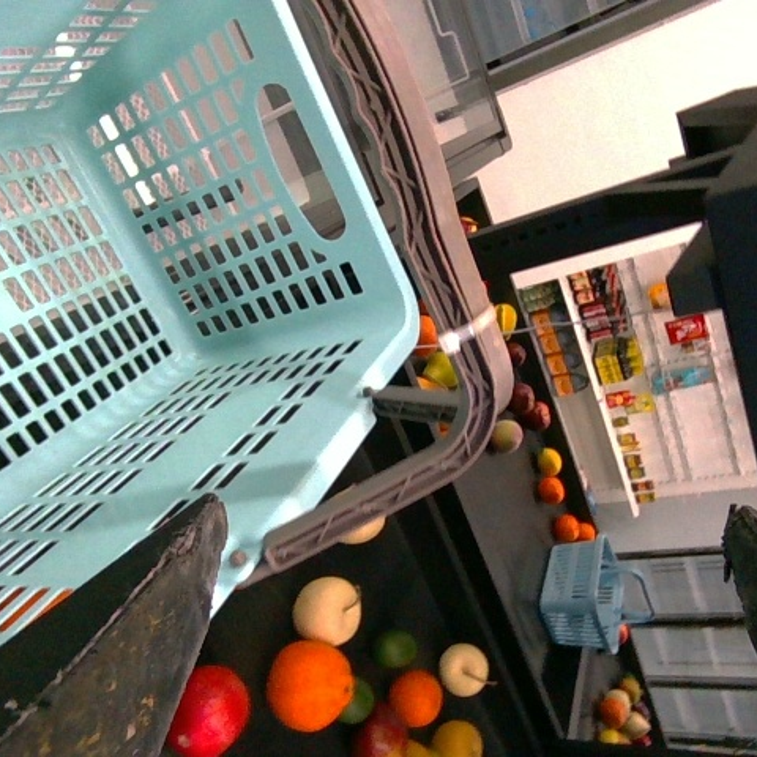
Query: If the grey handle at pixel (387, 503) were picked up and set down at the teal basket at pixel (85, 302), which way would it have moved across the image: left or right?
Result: Left.
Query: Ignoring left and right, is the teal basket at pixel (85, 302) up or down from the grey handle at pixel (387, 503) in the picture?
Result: Up.
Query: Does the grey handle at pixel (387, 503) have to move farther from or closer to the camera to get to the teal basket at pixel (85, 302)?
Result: Farther.
